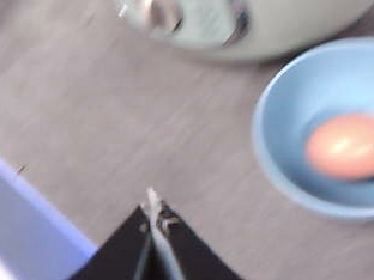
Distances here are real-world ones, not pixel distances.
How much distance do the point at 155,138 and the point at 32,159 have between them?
0.11 m

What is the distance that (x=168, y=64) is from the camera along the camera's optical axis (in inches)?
18.21

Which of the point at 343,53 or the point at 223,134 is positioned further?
the point at 223,134

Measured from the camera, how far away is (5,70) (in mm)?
506

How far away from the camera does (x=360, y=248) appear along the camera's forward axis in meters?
0.36

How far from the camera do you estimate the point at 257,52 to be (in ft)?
1.33

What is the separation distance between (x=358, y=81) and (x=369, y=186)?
73 mm

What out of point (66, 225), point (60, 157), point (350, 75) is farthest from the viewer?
point (60, 157)

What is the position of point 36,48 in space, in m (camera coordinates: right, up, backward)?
(-0.145, 0.088, -0.509)

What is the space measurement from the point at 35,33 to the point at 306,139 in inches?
11.25

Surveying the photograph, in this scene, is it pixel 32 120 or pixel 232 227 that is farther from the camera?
pixel 32 120

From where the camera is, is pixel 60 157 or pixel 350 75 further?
pixel 60 157

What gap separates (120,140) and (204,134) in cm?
7.0

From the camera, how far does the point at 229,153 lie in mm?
411

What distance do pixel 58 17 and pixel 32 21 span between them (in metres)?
0.03

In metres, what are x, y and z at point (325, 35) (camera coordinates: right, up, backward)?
(0.102, 0.078, -0.403)

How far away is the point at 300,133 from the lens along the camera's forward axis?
1.275 ft

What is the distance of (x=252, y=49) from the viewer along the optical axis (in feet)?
1.31

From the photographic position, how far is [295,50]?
0.41 meters

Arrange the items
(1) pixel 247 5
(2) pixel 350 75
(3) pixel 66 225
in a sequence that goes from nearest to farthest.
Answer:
(1) pixel 247 5
(2) pixel 350 75
(3) pixel 66 225

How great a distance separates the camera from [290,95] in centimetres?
37.8

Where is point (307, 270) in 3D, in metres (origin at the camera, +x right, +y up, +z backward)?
(0.077, -0.085, -0.360)

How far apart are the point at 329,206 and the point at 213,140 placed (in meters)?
0.12
